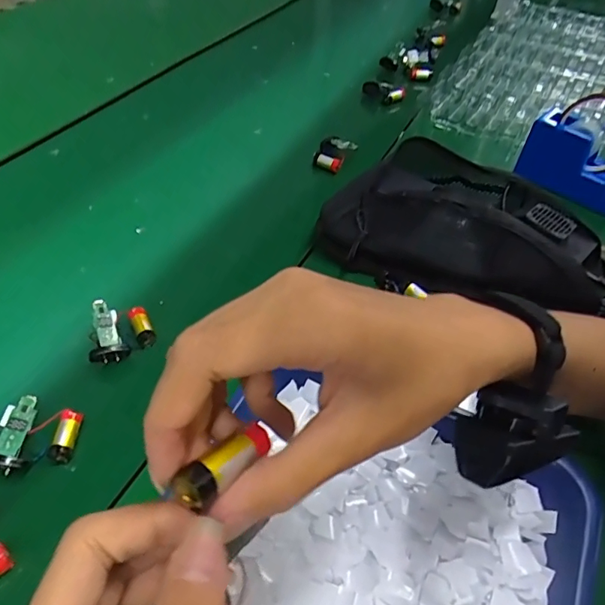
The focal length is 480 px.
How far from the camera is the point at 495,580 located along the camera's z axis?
0.290 meters

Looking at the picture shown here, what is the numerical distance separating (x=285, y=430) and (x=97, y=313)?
0.266 metres

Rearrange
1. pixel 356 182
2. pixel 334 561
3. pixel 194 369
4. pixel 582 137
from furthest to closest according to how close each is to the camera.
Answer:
pixel 582 137
pixel 356 182
pixel 334 561
pixel 194 369

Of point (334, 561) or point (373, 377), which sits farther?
point (334, 561)

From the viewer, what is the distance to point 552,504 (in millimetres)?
325

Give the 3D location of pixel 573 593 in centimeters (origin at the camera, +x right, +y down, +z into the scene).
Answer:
(15.6, 16.7, 27.7)

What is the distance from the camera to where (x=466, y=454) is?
0.774 feet

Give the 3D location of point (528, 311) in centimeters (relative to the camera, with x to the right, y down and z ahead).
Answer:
(11.0, 0.4, 23.4)

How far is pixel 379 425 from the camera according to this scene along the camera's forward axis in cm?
17.0

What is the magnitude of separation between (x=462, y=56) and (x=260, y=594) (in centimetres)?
86.0

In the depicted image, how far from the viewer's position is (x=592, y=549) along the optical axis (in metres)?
0.290

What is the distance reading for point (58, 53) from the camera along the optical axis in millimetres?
712

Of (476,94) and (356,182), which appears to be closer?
(356,182)

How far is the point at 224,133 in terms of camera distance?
78.9 centimetres

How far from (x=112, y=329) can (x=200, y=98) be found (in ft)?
1.613

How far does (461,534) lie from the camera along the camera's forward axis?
312 millimetres

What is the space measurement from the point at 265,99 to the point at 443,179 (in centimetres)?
36.9

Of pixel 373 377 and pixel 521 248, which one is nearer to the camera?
pixel 373 377

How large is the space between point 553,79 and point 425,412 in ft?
2.790

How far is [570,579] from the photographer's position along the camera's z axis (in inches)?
11.17

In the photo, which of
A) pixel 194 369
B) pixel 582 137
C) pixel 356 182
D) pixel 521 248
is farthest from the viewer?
pixel 582 137

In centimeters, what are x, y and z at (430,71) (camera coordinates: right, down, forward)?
(20.8, -37.4, 78.1)

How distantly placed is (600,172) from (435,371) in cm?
52.5
